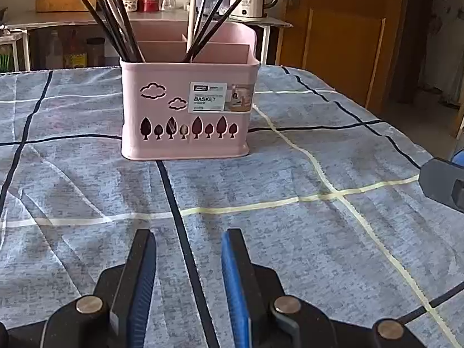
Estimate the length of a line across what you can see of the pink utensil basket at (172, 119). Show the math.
Physical size: about 14.0 cm
Edge pixels: (122, 90), (253, 88)
Size in the image = sqrt((253 - 122)^2 + (90 - 88)^2) = 131 px
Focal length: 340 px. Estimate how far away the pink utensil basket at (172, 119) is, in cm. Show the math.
Distance = focal length * physical size / size in the image = 340 * 14.0 / 131 = 36.3 cm
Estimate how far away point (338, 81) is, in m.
1.73
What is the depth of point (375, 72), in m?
1.76
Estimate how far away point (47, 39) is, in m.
1.48
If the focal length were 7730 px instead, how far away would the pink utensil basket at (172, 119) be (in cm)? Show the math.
Distance = focal length * physical size / size in the image = 7730 * 14.0 / 131 = 826.1 cm
